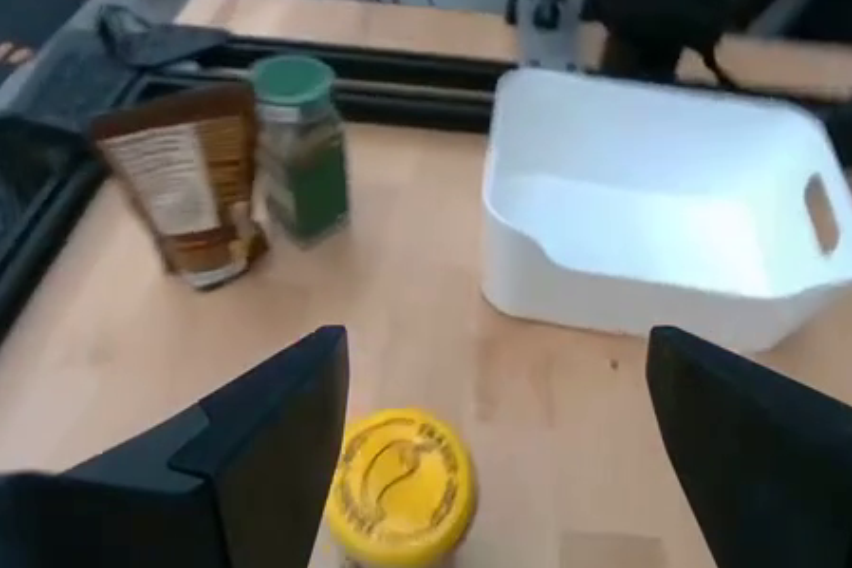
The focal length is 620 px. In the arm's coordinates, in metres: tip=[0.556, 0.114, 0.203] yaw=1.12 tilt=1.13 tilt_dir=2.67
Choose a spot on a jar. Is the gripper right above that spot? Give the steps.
Jar: at (397, 489)
Spot straight below the gripper: (464, 550)
Offset right in the image ≈ -0.020 m
Offset up in the image ≈ 0.016 m
Image right, in the arm's axes = (cos(yaw), sin(yaw)) = (cos(1.12), sin(1.12)) = (0.436, 0.900)
Image up, in the arm's axes = (-sin(yaw), cos(yaw)) = (-0.900, 0.436)
Move = offset right · image right + offset up · image up = -0.020 · (0.436, 0.900) + 0.016 · (-0.900, 0.436) = (-0.023, -0.011) m
New position = tip + move = (0.556, 0.114) + (-0.023, -0.011) = (0.533, 0.103) m
Distance to move = √((-0.023)² + (-0.011)²) = 0.025 m
Lined up (within 0.02 m)? 0.025 ≥ 0.02, so no
